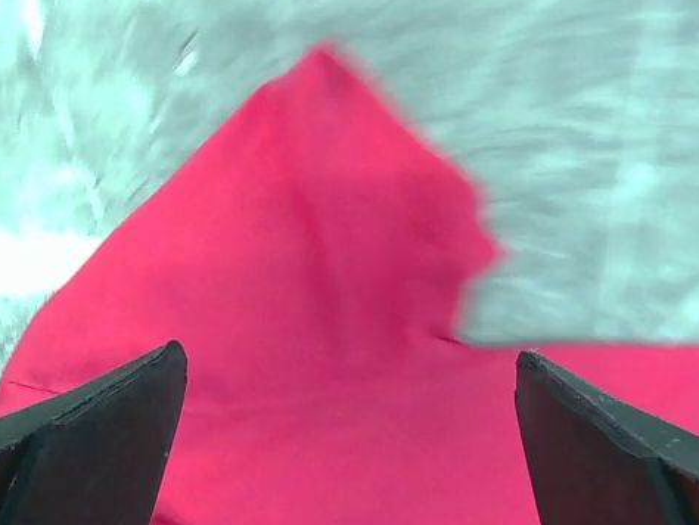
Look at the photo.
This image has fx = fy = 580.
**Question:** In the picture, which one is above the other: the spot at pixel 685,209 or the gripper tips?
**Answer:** the spot at pixel 685,209

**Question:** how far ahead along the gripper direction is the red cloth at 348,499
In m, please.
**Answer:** 0.020

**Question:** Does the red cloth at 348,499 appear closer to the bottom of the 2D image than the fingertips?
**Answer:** yes

